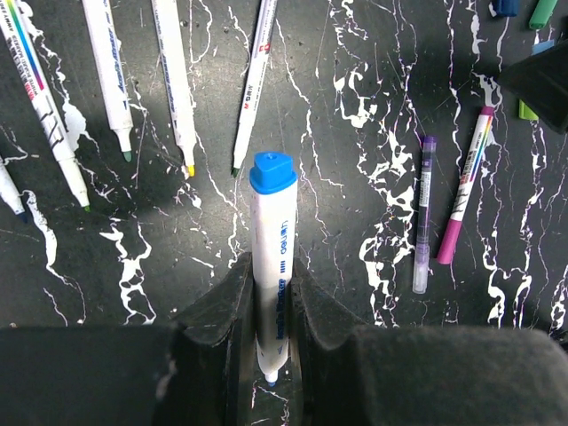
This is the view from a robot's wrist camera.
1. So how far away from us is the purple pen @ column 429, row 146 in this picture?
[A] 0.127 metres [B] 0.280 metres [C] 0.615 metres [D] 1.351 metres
B
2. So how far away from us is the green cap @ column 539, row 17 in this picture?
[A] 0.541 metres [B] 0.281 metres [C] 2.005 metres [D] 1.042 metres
B
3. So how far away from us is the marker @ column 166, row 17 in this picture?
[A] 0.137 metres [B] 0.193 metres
B
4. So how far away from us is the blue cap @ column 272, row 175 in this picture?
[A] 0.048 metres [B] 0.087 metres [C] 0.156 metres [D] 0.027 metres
B
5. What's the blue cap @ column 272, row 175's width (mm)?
11 millimetres.
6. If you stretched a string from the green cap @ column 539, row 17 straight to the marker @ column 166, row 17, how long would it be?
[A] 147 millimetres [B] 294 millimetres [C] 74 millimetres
B
